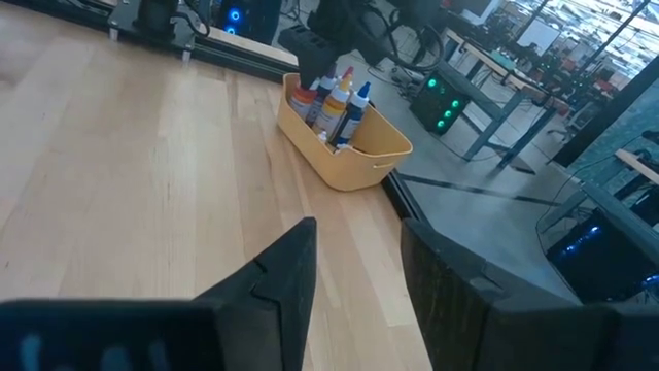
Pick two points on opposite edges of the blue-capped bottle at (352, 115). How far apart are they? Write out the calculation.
Real size ≈ 11.1 cm
Opposite edges: (337, 145), (369, 83)
Size in the image = √((369 − 337)² + (145 − 83)²) = 70 px
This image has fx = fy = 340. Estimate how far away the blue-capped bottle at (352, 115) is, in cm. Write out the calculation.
Distance from the camera = focal length × real size ÷ size in the image = 340 × 11.1 ÷ 70 = 53.9 cm
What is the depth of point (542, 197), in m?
3.516
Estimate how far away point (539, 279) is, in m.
2.227
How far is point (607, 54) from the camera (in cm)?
349.5
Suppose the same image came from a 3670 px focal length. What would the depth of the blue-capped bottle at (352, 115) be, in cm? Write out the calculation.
Distance from the camera = focal length × real size ÷ size in the image = 3670 × 11.1 ÷ 70 = 582.0 cm
